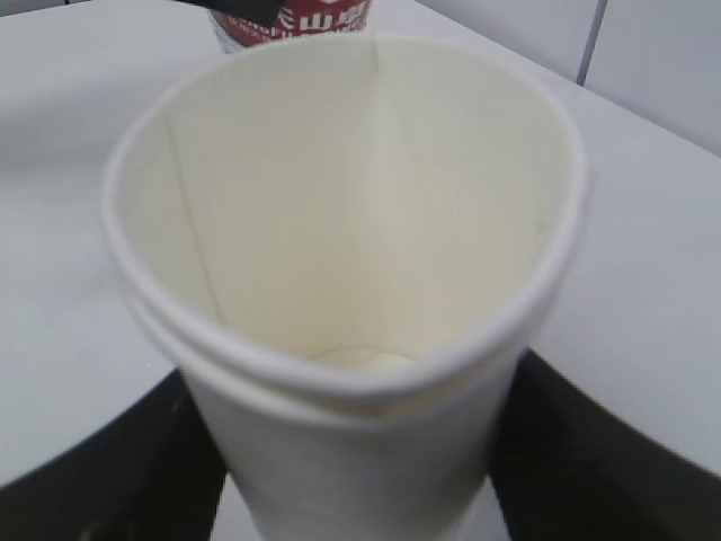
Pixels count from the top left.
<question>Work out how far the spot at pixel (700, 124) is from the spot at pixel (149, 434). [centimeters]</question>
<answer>39.0 cm.</answer>
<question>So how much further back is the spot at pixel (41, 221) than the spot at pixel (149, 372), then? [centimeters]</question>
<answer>8.2 cm.</answer>
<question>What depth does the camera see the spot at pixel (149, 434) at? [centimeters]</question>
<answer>7.9 cm.</answer>
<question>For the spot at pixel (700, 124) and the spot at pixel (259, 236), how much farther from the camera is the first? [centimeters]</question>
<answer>24.4 cm.</answer>
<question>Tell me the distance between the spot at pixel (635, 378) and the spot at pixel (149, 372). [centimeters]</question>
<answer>20.1 cm.</answer>
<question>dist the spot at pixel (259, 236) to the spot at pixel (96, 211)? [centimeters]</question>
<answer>24.6 cm.</answer>
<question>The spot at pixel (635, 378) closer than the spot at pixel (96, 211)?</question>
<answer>Yes.</answer>
